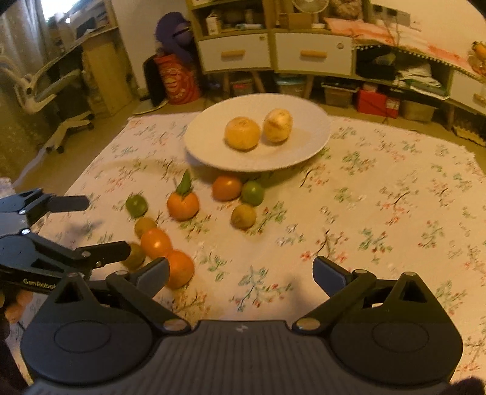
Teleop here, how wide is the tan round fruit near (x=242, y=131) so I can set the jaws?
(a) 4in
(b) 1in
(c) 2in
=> c
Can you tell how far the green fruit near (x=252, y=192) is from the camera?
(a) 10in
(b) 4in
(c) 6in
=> a
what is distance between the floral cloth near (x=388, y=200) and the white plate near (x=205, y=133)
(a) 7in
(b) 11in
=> b
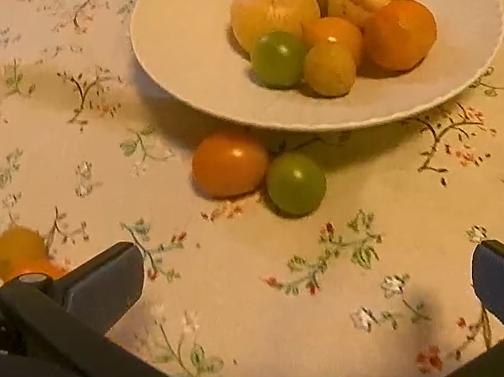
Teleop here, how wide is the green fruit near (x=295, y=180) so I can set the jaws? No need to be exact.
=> 1in
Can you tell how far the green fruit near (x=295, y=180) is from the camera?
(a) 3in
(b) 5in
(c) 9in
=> c
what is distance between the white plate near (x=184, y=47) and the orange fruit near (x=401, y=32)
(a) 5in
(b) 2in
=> a
